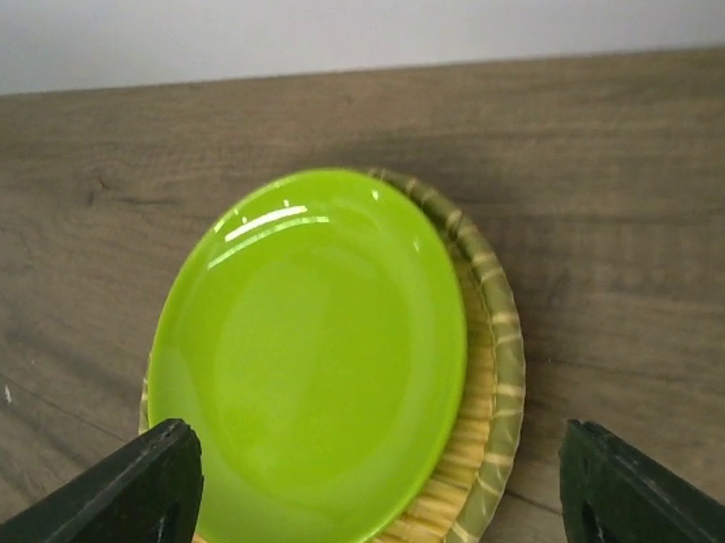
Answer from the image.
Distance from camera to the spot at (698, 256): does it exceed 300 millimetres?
no
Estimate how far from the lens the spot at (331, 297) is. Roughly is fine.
approx. 22 centimetres
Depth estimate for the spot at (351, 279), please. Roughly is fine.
approx. 21 centimetres
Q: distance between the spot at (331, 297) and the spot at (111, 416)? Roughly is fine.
approx. 16 centimetres
